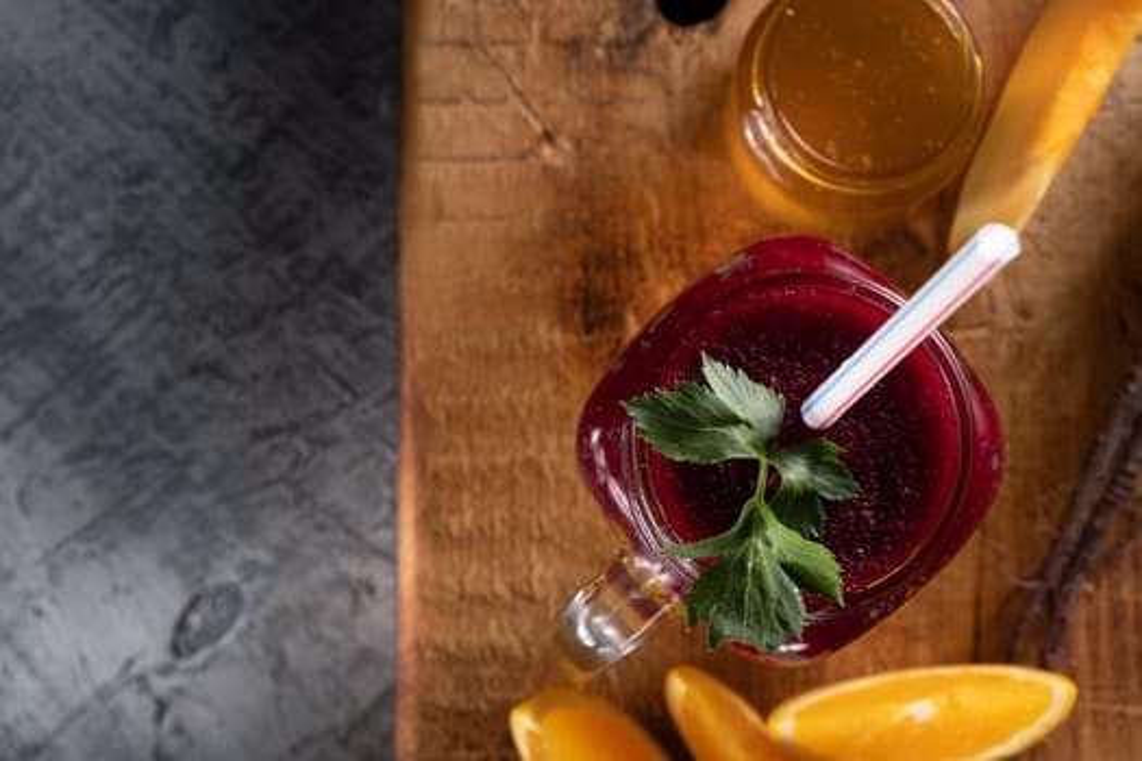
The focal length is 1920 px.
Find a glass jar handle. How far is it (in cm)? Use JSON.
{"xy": [614, 614], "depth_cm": 39.3}
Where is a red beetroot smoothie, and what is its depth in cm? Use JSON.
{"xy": [792, 355], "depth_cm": 37.5}
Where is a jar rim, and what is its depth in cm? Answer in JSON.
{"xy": [962, 448], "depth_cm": 37.7}
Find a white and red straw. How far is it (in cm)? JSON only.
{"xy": [912, 322], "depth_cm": 33.7}
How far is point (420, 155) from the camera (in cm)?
42.8
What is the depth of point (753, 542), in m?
0.355
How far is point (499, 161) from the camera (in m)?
0.428
